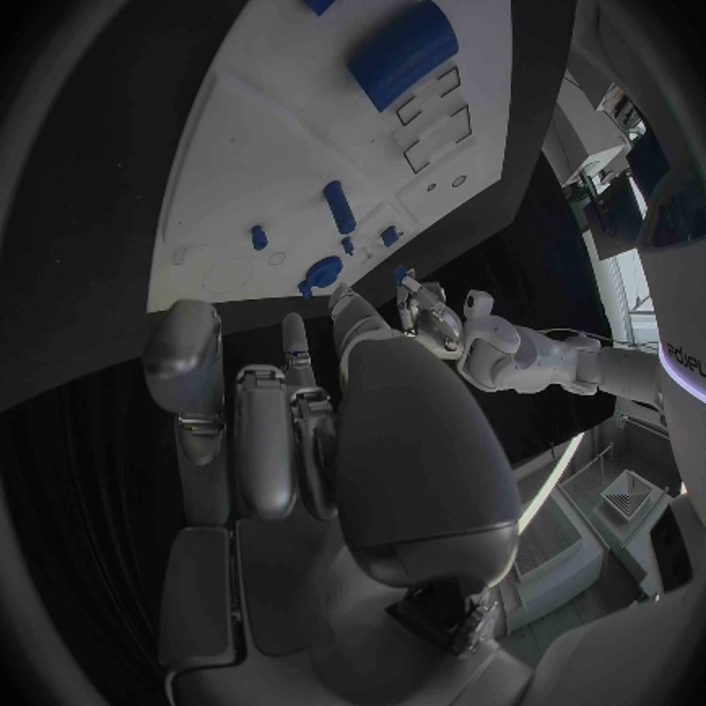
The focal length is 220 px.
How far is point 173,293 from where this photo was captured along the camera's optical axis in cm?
21.4

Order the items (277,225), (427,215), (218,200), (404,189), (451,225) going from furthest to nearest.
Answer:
(451,225)
(427,215)
(404,189)
(277,225)
(218,200)

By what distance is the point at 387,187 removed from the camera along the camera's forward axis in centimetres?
25.2

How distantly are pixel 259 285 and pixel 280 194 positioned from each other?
0.586ft

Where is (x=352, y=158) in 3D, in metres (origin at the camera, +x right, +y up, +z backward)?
(0.000, 0.153, -0.185)

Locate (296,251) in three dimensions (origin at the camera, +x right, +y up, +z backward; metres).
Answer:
(-0.076, 0.111, -0.283)

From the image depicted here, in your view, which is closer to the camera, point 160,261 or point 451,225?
point 160,261

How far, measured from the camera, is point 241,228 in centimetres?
18.1

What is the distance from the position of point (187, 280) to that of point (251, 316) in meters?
0.207

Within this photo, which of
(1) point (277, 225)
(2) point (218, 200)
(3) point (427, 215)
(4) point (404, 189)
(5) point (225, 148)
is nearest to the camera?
(5) point (225, 148)

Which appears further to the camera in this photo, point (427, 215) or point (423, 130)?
point (427, 215)

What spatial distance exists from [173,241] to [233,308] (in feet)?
0.706

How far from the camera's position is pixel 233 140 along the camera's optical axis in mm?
106

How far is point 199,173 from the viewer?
0.109 meters

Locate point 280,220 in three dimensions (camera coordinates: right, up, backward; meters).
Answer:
(-0.073, 0.109, -0.203)

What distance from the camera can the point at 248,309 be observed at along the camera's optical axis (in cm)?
38.7

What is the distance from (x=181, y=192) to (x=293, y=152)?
0.087 meters

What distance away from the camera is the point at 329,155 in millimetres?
159

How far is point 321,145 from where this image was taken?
14.7 cm

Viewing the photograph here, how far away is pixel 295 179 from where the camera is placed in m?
0.166

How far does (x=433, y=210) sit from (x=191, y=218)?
1.191 ft

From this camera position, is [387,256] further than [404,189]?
Yes

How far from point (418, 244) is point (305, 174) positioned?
15.51 inches
